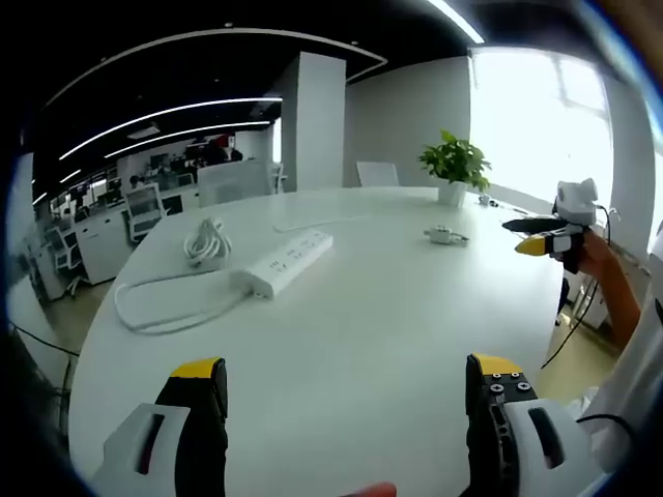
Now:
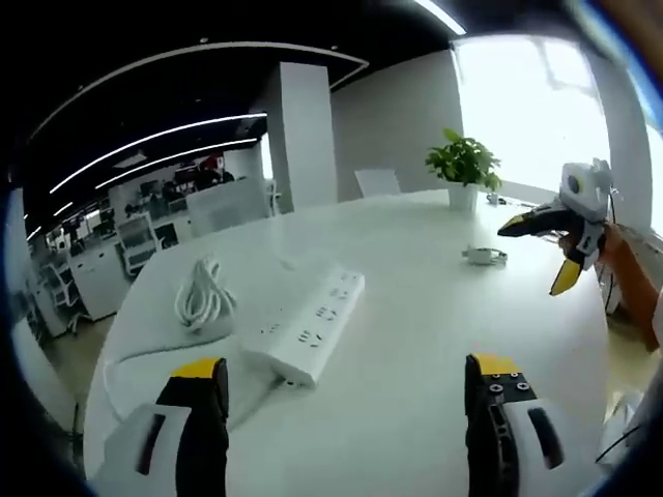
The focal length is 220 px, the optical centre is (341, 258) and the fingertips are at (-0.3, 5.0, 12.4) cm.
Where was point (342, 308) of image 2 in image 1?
[307, 253]
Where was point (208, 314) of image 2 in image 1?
[209, 252]
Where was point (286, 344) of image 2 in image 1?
[260, 267]
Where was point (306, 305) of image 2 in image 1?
[281, 247]
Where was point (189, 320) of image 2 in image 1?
[193, 255]
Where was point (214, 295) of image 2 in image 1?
[216, 240]
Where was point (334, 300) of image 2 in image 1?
[302, 247]
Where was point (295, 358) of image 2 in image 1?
[264, 275]
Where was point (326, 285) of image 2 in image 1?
[300, 238]
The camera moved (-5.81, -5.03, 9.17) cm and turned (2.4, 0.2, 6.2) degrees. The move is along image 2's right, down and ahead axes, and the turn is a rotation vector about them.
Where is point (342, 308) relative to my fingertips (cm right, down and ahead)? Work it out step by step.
Same point in image 1: (307, 253)
Lens distortion: small
Without the rotation = (307, 253) rotated by (-2.4, -0.2, -6.2) degrees = (306, 266)
Disparity in y = 266 − 308 = -42 px
Pixels from centre = 266 − 258 = 8 px
Depth = (focal length × move down − pixels from centre × move ahead) / disparity = (220 × (-5.03) − 8 × 9.17) / (-42) = (-1106.6 − 73.36) / (-42) = -1179.96 / (-42) = 28.1 cm
Right of the camera = (x − centre x) × depth / focal length = (342 − 341) × 28.1 / 220 = 0.1 cm
Down from the camera = (y − centre y) × depth / focal length = (308 − 258) × 28.1 / 220 = 6.4 cm
Offset = (right, down, depth) − fingertips = (0.1, 6.4, 28.1) − (-0.3, 5.0, 12.4) = (0.4, 1.4, 15.7) cm
Between the fingers? no
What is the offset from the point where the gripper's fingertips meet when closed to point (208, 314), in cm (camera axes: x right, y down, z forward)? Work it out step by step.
Same point in image 1: (209, 252)
Lens distortion: too large to triangulate
Depth by eye ≈ 25.9 cm
Right of the camera ≈ -18.5 cm
Down from the camera ≈ 7.8 cm
Offset = (right, down, depth) − fingertips = (-18.5, 7.8, 25.9) − (-0.3, 5.0, 12.4) = (-18.2, 2.8, 13.5) cm
Between the fingers? no
